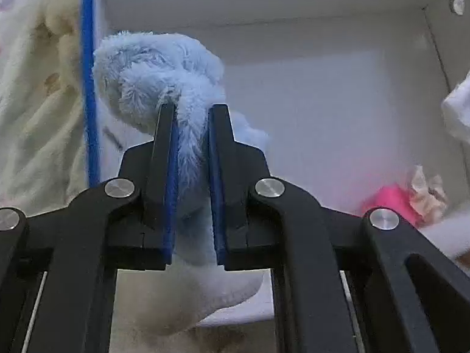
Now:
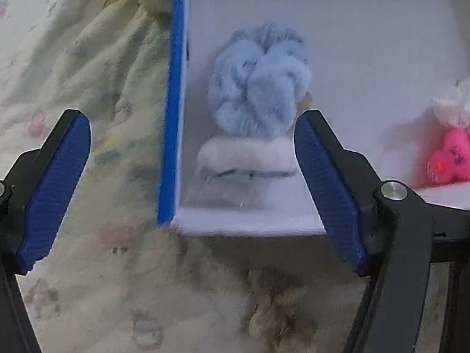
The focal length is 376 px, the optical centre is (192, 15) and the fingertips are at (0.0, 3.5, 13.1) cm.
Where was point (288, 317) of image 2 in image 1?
out of view
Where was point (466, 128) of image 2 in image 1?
[398, 187]
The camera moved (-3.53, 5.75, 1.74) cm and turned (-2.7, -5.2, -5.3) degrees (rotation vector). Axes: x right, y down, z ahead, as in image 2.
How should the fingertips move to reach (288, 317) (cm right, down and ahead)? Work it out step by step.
Same point in image 1: out of view, so can't triangulate
Depth ~ 17.6 cm
Right of the camera ~ 6.1 cm
Down from the camera ~ 19.1 cm
From the fingertips = (right, down, depth) - fingertips = (6.1, 19.1, 17.6) - (0.0, 3.5, 13.1) = (6.1, 15.6, 4.5) cm
Between the fingers? no
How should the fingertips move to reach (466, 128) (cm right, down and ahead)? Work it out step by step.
Same point in image 1: (398, 187)
Lens distortion: too large to triangulate
Depth ~ 22.5 cm
Right of the camera ~ 21.2 cm
Down from the camera ~ 8.8 cm
From the fingertips = (right, down, depth) - fingertips = (21.2, 8.8, 22.5) - (0.0, 3.5, 13.1) = (21.2, 5.3, 9.4) cm
Between the fingers? no
